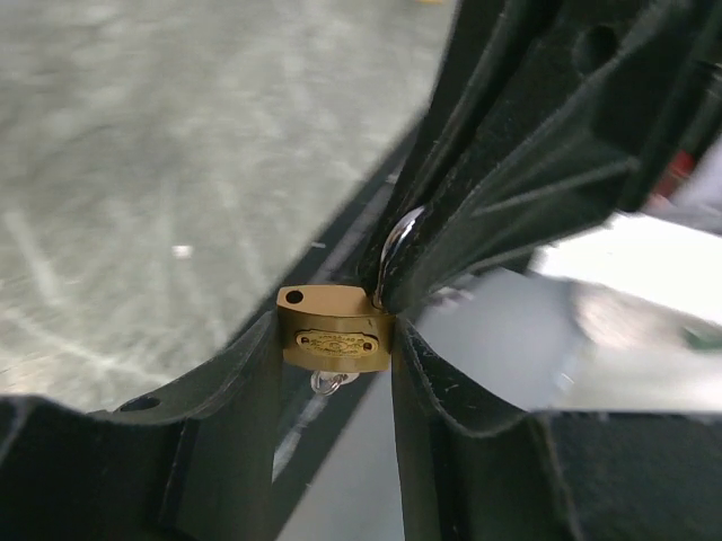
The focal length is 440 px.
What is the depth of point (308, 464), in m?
0.396
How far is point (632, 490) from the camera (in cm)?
3.1
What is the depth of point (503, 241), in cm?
13.0
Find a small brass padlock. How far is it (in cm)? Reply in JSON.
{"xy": [334, 331], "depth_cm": 13.8}
